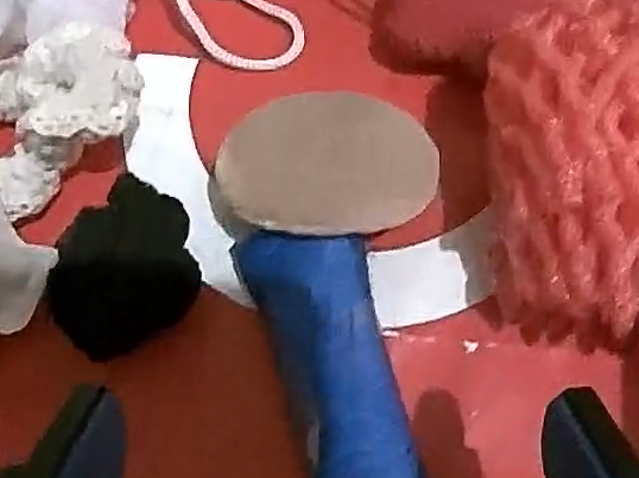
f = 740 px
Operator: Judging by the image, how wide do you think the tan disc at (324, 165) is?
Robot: 0.05 m.
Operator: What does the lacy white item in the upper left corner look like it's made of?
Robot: It looks like it's made of crocheted or knitted yarn.
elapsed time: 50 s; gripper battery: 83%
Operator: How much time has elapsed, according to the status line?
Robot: 50 s
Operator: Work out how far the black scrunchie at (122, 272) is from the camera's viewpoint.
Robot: 0.16 m.
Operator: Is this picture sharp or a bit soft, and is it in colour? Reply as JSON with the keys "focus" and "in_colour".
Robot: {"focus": "a bit soft", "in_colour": true}
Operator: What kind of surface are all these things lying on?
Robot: A red surface with a white curved band
